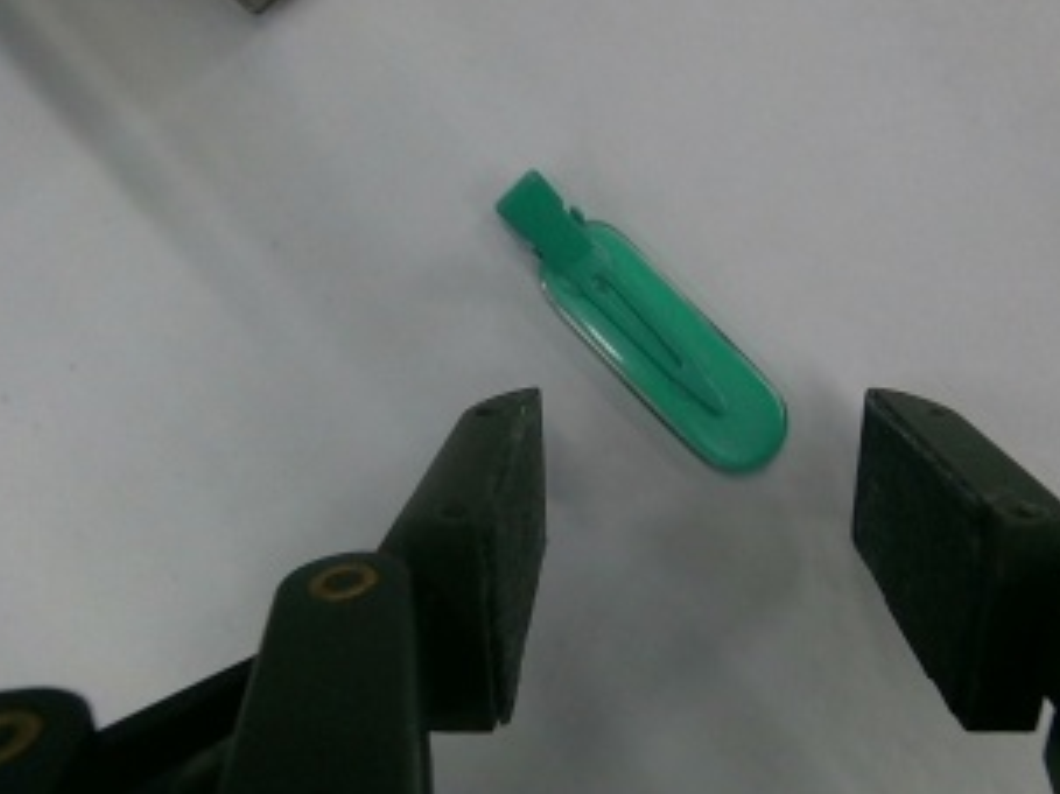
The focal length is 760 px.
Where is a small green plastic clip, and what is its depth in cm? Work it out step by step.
Location: (683, 365)
Opposite edges: (509, 194), (771, 457)
Span in the image = sqrt((771 - 509)^2 + (457 - 194)^2) = 371 px
Real span: about 5.2 cm
Depth = focal length * real span / span in the image = 760 * 5.2 / 371 = 10.7 cm
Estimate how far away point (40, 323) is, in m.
0.117
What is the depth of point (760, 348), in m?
0.114
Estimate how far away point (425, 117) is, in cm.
11.4
